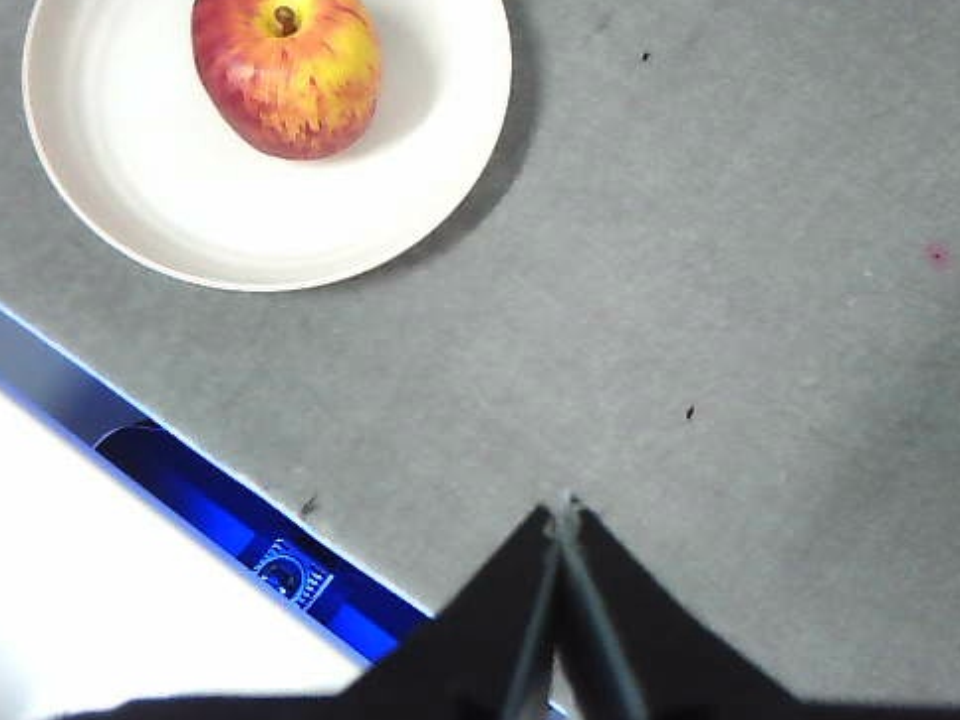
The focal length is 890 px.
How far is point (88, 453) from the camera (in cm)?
36.7
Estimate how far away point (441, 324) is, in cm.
38.1
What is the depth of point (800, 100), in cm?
40.8
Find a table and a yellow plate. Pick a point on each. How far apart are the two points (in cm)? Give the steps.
Table: pixel (814, 276), depth: about 39.3 cm
Yellow plate: pixel (161, 207), depth: about 37.3 cm
Offset in the image plane: about 27.8 cm
Depth offset = 39.3 - 37.3 = 2.0 cm
Distance = sqrt(offset in the image plane^2 + depth offset^2) = sqrt(27.8^2 + 2.0^2) = 27.9 cm
